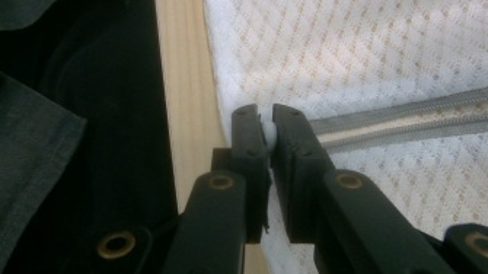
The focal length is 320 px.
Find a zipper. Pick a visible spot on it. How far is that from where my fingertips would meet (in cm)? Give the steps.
Where the fingertips would meet: pixel (260, 132), depth ≈ 11.2 cm
Zipper: pixel (439, 114), depth ≈ 11.4 cm
Ahead = object depth − fingertip depth = 11.4 − 11.2 = 0.2 cm
Right of the fingertips ≈ 6.5 cm
Down from the fingertips ≈ -0.6 cm
Total distance = √(ahead² + right² + down²) = √(0.2² + 6.5² + (-0.6)²) = 6.5 cm
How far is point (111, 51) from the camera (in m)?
0.188
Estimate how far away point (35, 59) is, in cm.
18.3
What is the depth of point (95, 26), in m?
0.193
